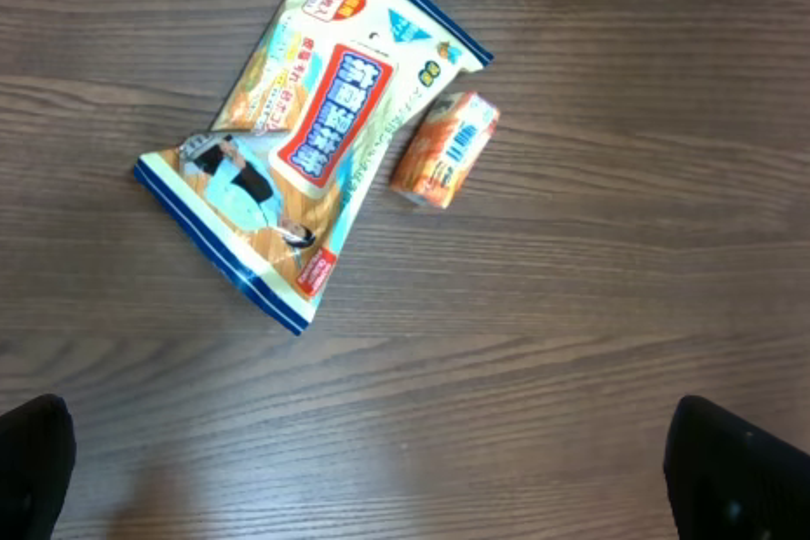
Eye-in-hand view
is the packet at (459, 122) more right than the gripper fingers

yes

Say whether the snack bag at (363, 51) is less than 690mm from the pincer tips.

yes

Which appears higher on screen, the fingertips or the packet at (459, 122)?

the packet at (459, 122)

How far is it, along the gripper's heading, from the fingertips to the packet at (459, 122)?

around 28.1cm

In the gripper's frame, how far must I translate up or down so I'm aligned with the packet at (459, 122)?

down: 2.6cm

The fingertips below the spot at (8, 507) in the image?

no

